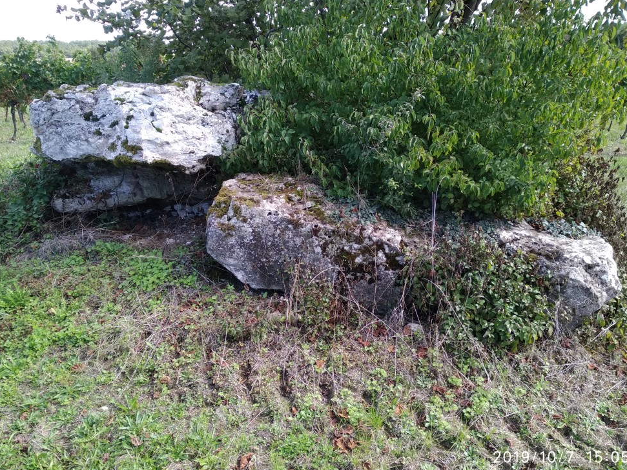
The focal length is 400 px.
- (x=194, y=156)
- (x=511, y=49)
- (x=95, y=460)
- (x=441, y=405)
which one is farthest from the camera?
(x=194, y=156)

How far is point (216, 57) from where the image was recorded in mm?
6755

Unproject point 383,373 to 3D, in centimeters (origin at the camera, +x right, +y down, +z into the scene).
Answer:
(64, 127, 367)

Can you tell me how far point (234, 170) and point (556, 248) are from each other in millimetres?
3887

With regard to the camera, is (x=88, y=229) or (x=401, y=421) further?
(x=88, y=229)

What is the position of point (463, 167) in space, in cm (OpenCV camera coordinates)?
(169, -76, 450)

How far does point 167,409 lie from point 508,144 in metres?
4.14

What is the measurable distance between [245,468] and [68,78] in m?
9.14

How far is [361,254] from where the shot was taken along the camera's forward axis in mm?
4243

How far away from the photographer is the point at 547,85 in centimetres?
393

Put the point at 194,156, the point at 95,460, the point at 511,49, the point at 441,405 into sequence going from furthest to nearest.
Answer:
the point at 194,156 → the point at 511,49 → the point at 441,405 → the point at 95,460

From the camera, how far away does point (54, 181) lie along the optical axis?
5631 millimetres

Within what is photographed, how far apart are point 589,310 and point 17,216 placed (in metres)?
7.00

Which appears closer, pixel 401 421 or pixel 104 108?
pixel 401 421

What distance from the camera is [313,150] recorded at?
4.86 metres

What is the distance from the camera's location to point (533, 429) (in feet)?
10.8

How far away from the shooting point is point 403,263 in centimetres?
422

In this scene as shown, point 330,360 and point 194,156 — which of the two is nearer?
point 330,360

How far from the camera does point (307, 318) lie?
13.1ft

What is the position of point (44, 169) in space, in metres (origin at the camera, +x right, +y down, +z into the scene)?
(-3.77, -0.92, 5.72)

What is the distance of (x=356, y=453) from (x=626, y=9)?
6.19 m

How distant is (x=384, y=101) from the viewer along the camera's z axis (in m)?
4.53

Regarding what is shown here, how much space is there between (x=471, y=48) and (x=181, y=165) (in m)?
3.53
